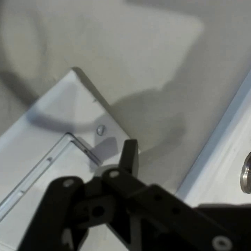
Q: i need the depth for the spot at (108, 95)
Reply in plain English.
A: The estimated depth of the spot at (108, 95) from the camera is 17.4 cm.
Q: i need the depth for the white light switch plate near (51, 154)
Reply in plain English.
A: The estimated depth of the white light switch plate near (51, 154) from the camera is 15.0 cm.
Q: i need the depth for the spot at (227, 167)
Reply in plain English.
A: The estimated depth of the spot at (227, 167) from the camera is 27.7 cm.
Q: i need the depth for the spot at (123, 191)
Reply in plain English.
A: The estimated depth of the spot at (123, 191) from the camera is 10.3 cm.
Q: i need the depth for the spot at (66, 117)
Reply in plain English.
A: The estimated depth of the spot at (66, 117) from the camera is 15.3 cm.
